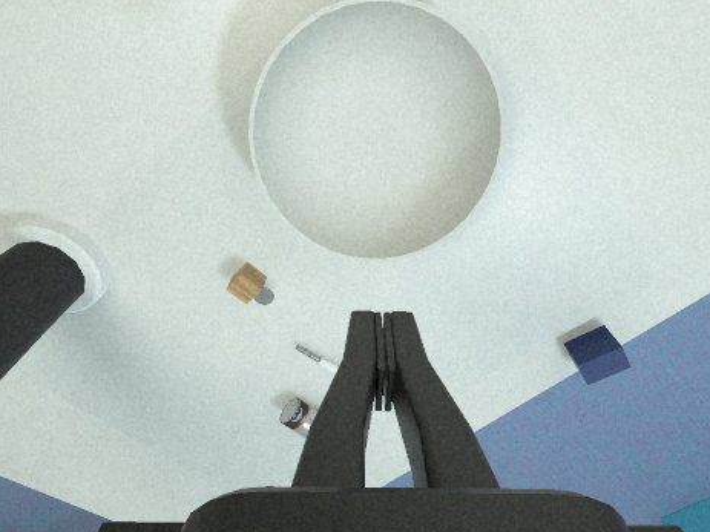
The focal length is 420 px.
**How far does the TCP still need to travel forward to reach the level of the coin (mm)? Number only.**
234

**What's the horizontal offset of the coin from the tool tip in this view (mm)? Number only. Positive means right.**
-102

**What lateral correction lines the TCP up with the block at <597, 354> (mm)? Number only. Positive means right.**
232

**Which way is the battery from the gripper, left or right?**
left

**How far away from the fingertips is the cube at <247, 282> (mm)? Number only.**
263

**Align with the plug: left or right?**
left

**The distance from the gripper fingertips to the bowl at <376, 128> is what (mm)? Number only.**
234

